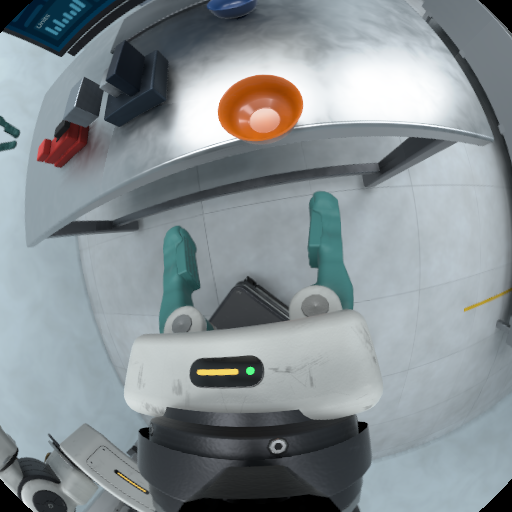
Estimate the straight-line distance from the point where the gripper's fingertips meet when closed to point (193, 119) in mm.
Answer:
273

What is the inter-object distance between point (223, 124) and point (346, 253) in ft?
3.076

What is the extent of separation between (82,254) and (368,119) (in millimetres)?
2132

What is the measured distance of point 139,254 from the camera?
4.090ft

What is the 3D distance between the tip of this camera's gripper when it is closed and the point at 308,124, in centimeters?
22.2

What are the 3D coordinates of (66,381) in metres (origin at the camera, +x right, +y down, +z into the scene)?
(-1.605, 1.063, 0.953)

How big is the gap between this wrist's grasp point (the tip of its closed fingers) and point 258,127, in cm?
20.8

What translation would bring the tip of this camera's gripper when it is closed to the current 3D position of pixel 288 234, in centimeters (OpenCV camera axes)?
(17.2, -9.0, 91.7)

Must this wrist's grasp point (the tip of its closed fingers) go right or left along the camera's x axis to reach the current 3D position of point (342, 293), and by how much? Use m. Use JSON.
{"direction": "right", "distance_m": 0.035}

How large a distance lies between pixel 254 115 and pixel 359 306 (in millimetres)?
1067

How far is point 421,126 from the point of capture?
0.670 ft

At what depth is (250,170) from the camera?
3.381 feet

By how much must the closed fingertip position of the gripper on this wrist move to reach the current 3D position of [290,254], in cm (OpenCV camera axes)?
(18.3, 1.3, 92.8)

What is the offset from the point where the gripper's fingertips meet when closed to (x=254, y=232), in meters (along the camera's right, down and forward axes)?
(-0.003, -0.103, 0.950)

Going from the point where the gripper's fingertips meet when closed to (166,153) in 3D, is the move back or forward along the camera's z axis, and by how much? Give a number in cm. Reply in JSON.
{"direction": "forward", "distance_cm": 17.0}

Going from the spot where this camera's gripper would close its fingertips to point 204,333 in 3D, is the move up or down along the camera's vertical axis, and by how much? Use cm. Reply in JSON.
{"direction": "down", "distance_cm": 4.2}

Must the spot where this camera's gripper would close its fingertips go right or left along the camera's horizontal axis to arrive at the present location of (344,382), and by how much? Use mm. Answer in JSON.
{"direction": "right", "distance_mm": 24}

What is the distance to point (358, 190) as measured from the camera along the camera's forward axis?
3.061 feet

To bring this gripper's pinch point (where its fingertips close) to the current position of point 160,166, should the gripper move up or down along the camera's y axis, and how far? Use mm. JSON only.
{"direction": "up", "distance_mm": 131}

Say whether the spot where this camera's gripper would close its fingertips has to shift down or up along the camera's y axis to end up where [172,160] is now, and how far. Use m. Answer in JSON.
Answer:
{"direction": "up", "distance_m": 0.136}
